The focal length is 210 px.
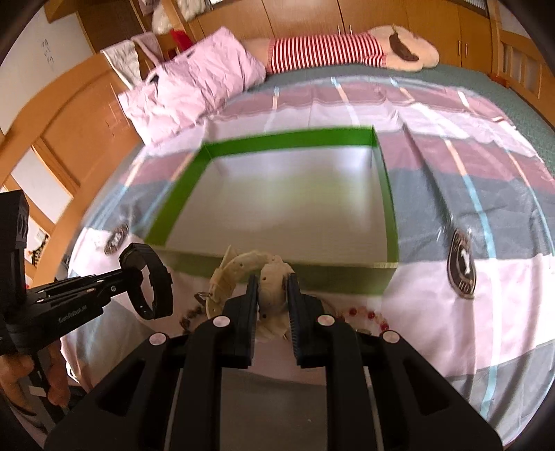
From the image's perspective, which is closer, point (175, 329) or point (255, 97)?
point (175, 329)

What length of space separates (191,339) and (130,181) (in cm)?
62.0

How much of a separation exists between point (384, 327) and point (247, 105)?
65.6 centimetres

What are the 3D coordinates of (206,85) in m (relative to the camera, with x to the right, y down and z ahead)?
(-0.224, -0.476, 0.580)

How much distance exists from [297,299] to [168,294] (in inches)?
4.64

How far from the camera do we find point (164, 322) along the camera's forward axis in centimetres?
23.6

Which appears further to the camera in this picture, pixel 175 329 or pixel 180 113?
pixel 180 113

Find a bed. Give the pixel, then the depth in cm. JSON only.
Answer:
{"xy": [451, 215], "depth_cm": 18.5}

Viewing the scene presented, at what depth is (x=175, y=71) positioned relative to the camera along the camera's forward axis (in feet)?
1.728

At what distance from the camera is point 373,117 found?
0.387 meters

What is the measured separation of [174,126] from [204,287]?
0.575 meters

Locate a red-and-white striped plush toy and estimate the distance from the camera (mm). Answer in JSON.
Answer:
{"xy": [326, 52], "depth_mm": 678}

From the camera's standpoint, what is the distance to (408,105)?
0.387 meters

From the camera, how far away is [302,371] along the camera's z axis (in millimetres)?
169

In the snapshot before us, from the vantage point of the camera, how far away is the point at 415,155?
28.2cm

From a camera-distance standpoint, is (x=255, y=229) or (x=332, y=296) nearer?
(x=332, y=296)

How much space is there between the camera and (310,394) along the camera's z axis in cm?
15.3

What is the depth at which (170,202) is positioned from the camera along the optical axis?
0.899 feet

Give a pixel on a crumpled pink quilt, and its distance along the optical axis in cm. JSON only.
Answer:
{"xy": [187, 90], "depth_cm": 55.5}

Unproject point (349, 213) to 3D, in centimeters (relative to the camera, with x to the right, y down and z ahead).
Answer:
(9.7, -1.7, 26.2)
